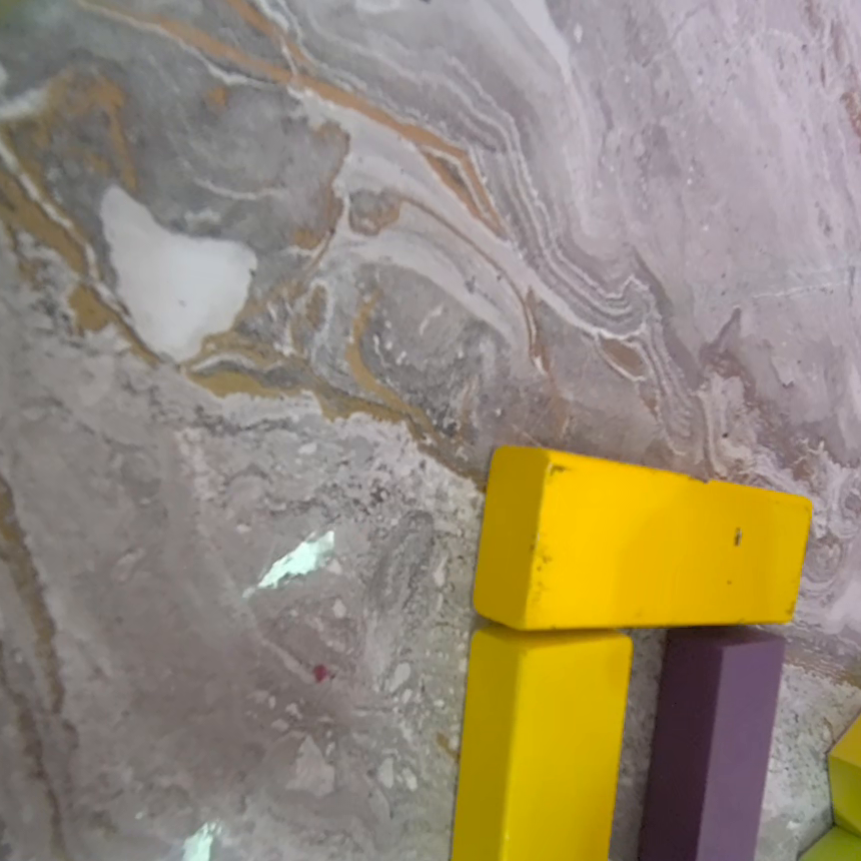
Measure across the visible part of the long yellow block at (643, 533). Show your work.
True size ≈ 2.9 cm
Edge pixels: (629, 627), (654, 470)
Size in the image = √((654 - 629)² + (627 - 470)²) = 159 px
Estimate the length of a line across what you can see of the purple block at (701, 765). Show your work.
True size ≈ 3.0 cm
Edge pixels: (650, 758), (765, 775)
Size in the image = √((765 - 650)² + (775 - 758)²) = 116 px
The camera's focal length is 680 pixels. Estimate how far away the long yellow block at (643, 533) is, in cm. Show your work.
Depth = focal length × true size / size in the image = 680 × 2.9 / 159 = 12.4 cm
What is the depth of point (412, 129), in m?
0.11
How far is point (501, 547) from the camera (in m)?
0.12
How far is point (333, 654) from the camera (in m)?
0.11
